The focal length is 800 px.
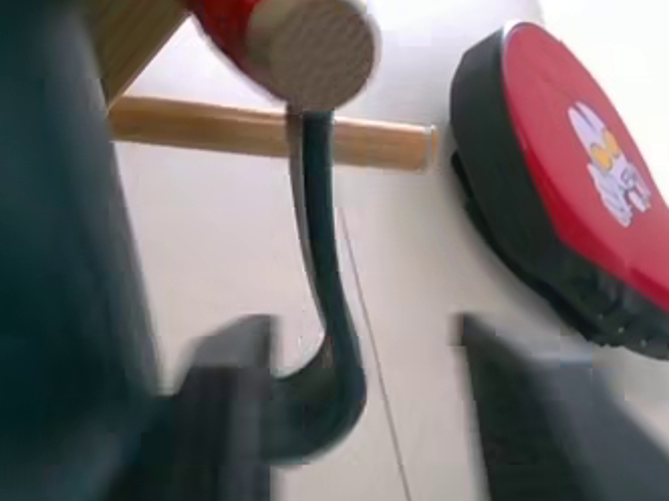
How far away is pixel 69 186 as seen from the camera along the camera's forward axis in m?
0.077

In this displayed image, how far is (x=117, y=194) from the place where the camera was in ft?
0.289

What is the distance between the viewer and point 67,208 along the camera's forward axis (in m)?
0.078

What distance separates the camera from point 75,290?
0.266 ft

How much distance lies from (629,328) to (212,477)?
0.431 metres

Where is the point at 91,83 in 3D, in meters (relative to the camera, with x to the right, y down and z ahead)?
(-0.024, -0.017, 0.080)

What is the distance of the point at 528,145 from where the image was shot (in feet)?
1.354

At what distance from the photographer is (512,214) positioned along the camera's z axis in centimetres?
42.2

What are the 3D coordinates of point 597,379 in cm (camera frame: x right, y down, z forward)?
(2.6, 1.3, 7.9)

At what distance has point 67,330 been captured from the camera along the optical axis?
0.082 metres

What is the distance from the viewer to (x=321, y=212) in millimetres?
97

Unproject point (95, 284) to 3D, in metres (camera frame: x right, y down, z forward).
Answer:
(-0.026, 0.004, 0.084)

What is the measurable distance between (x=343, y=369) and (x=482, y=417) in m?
0.023

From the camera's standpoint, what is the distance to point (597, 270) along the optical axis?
42.6 centimetres
